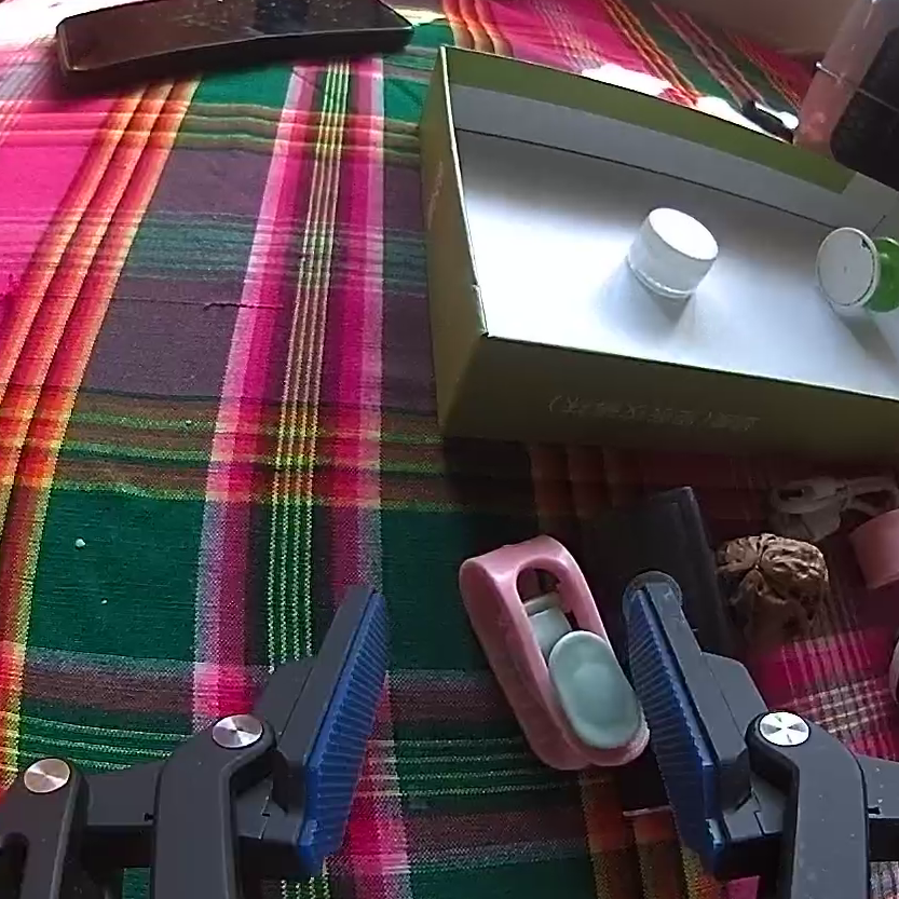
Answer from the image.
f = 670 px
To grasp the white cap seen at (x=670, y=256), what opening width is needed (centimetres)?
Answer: 2.6 centimetres
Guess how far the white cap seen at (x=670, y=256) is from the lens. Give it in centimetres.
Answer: 20.6 centimetres
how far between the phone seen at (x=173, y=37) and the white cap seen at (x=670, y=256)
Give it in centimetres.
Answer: 21.9 centimetres
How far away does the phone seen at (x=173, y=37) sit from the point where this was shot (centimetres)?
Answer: 21.4 centimetres
